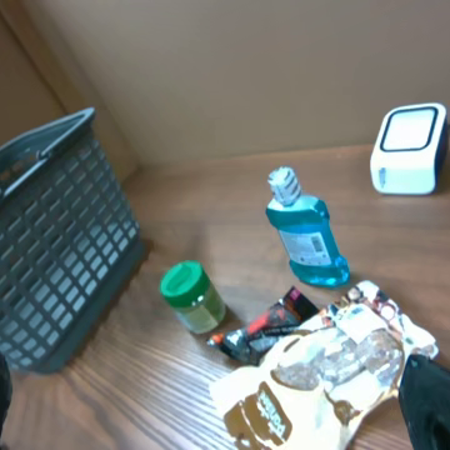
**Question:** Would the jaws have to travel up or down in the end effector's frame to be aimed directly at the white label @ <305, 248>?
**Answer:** Down.

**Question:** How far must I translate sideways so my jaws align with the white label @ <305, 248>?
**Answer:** 12.2 cm right.

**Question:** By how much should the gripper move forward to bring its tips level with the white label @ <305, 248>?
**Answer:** About 37.8 cm.

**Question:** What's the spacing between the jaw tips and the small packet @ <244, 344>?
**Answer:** About 40.3 cm.

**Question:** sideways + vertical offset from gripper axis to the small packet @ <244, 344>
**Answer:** 4.3 cm right and 25.8 cm down.

